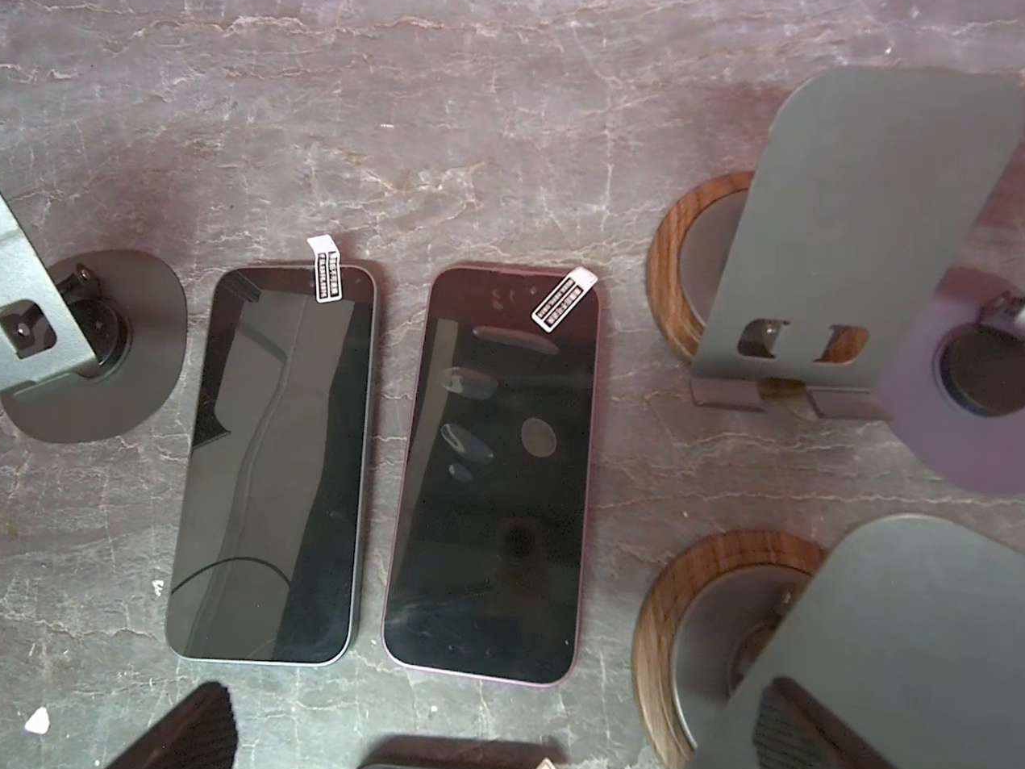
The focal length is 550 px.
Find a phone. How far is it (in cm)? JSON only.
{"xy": [493, 495], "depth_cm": 20.6}
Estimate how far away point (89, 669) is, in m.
0.206
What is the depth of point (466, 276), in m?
0.226
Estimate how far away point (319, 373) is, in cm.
22.2
